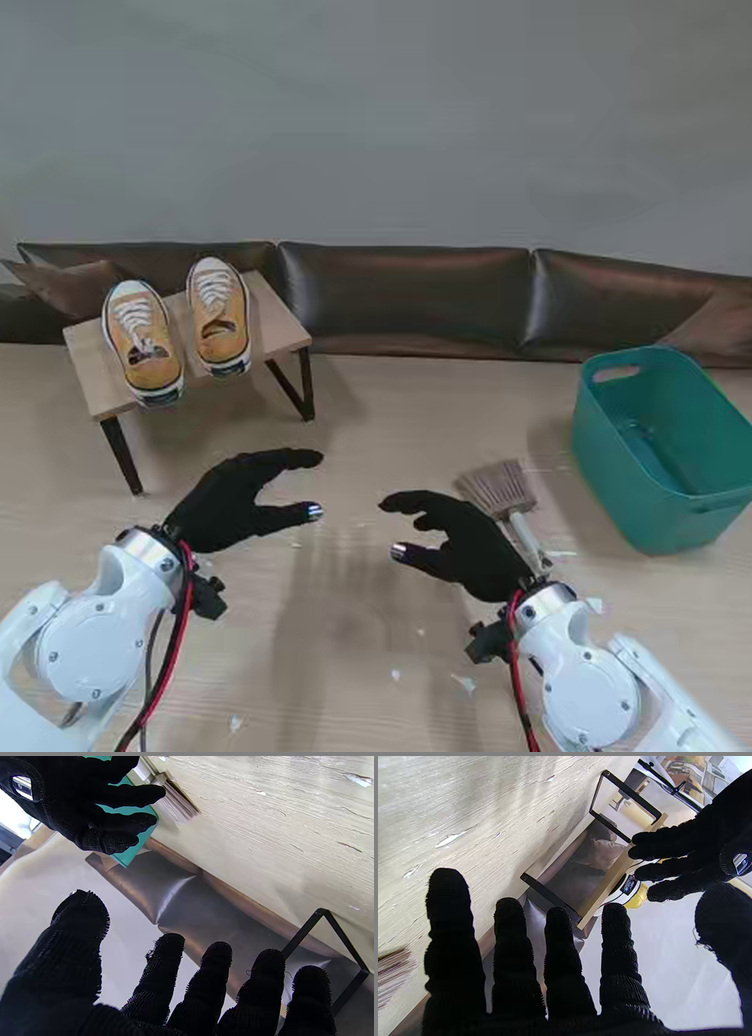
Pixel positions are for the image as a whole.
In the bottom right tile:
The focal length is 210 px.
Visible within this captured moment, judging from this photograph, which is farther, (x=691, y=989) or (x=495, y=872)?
(x=691, y=989)

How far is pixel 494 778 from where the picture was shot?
0.16 metres

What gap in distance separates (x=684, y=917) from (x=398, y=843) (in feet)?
2.78

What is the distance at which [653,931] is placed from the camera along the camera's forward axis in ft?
2.33

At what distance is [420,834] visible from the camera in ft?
0.42

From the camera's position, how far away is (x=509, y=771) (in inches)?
6.55

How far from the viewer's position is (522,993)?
0.08 meters

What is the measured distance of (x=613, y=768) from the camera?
532 millimetres

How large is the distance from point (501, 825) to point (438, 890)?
15.1cm

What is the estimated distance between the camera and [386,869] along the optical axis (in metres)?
0.12

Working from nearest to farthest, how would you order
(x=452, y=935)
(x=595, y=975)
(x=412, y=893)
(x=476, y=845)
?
(x=452, y=935)
(x=412, y=893)
(x=476, y=845)
(x=595, y=975)

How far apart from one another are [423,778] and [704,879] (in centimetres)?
24.6

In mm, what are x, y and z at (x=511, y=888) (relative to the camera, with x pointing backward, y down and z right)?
(-448, -15, -114)

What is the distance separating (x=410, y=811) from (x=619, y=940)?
0.14 m

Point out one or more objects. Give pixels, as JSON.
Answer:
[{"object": "stand", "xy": [613, 872]}]

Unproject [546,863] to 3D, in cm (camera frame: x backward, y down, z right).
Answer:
(-60.2, -9.2, -5.4)

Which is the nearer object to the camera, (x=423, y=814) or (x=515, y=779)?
(x=423, y=814)

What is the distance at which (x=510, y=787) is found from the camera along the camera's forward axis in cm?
18.5
